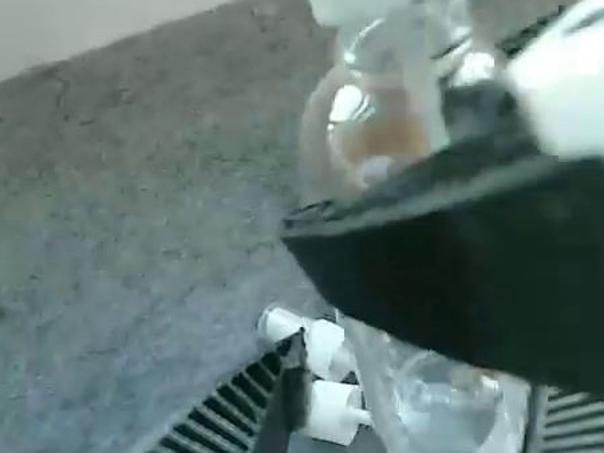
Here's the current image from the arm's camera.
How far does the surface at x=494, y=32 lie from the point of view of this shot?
The estimated depth of the surface at x=494, y=32 from the camera is 0.368 m.
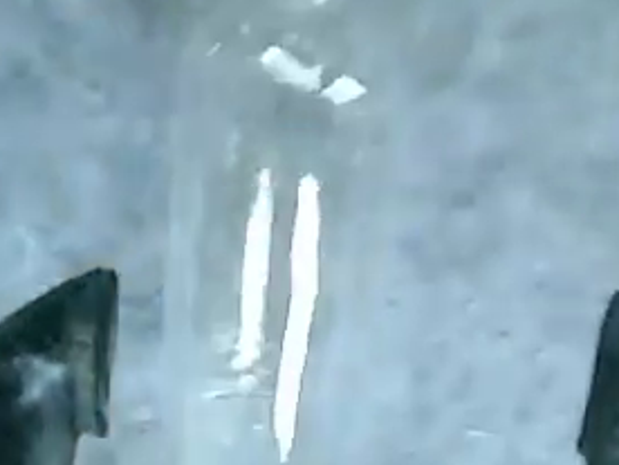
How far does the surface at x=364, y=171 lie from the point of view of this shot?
The estimated depth of the surface at x=364, y=171 from the camera is 0.211 m.
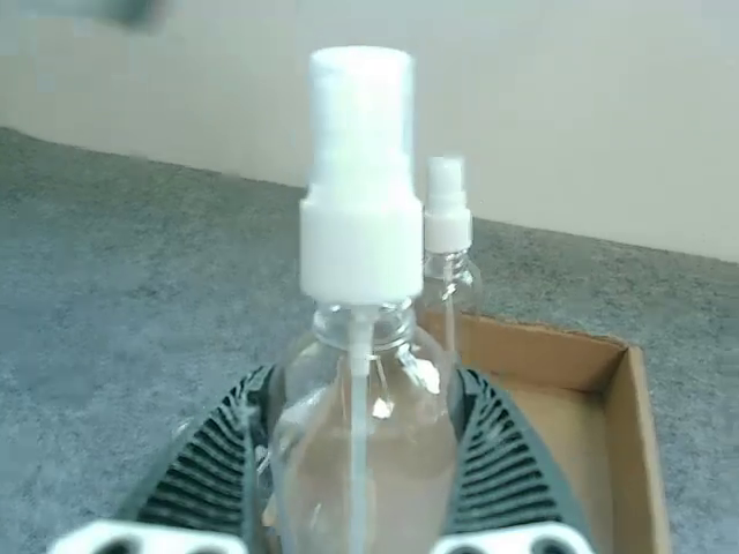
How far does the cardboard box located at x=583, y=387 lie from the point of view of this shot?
The estimated depth of the cardboard box located at x=583, y=387 from the camera is 0.308 m.
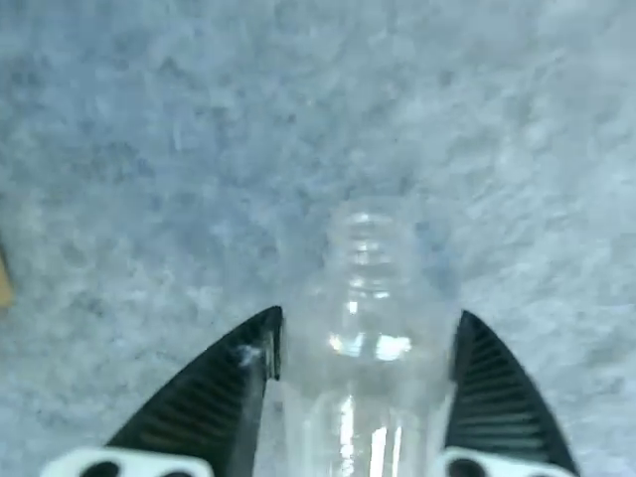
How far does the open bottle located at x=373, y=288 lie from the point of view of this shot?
The estimated depth of the open bottle located at x=373, y=288 from the camera is 0.121 m.
